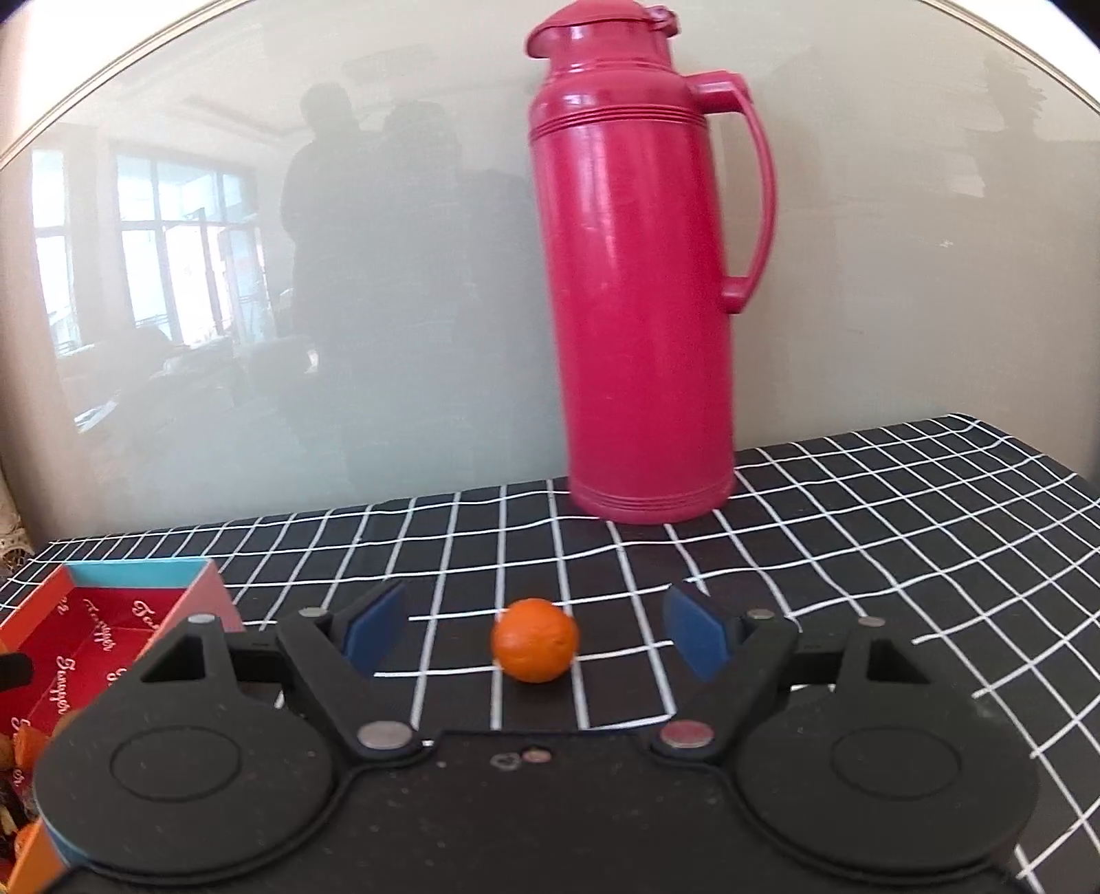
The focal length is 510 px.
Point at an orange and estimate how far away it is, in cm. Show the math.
Position in the image: (536, 641)
Edge pixels: (496, 622), (571, 659)
Apparent size = √((571 − 496)² + (659 − 622)²) = 84 px
Actual size ≈ 3.8 cm
Depth = focal length × actual size ÷ apparent size = 510 × 3.8 ÷ 84 = 23.1 cm
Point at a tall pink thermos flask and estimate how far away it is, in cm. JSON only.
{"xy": [643, 296], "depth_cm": 30.3}
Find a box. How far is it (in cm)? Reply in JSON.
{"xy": [112, 625], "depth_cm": 26.9}
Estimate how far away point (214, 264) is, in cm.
38.2
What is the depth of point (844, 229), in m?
0.39
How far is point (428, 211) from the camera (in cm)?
38.2
